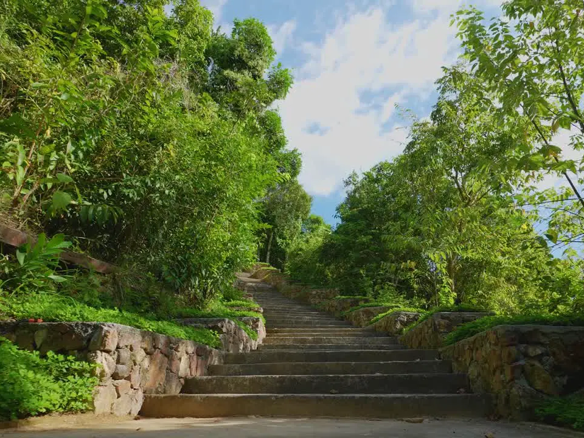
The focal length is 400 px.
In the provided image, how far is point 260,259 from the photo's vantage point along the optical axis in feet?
75.7

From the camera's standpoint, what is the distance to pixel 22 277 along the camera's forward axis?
3792 mm

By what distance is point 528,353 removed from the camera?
10.6 ft

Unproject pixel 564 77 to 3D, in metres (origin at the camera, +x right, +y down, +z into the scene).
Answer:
(2.76, -1.43, 3.84)

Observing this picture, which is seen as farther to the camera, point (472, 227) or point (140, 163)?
point (472, 227)

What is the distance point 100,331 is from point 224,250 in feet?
7.70

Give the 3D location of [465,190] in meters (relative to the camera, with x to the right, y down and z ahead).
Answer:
(3.64, -0.60, 8.14)

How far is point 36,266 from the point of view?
3728 millimetres

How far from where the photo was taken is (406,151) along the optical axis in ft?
29.9

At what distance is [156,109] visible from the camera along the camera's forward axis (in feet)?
16.1

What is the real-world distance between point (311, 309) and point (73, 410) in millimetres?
9514

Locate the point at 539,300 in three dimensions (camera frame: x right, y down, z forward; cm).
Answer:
(385, 127, 593)

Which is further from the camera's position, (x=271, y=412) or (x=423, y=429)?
(x=271, y=412)

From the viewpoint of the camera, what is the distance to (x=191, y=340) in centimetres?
479

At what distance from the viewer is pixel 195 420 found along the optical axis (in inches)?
144

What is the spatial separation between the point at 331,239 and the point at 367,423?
949 centimetres

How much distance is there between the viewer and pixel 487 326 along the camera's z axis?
145 inches

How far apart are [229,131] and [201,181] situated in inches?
52.2

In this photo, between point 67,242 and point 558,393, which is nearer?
point 558,393

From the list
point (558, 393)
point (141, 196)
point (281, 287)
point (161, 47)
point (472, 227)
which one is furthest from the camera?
point (281, 287)

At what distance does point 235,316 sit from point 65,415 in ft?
11.2

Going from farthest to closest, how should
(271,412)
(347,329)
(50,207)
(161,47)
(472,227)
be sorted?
(161,47)
(347,329)
(472,227)
(271,412)
(50,207)

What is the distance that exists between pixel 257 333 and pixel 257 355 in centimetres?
127
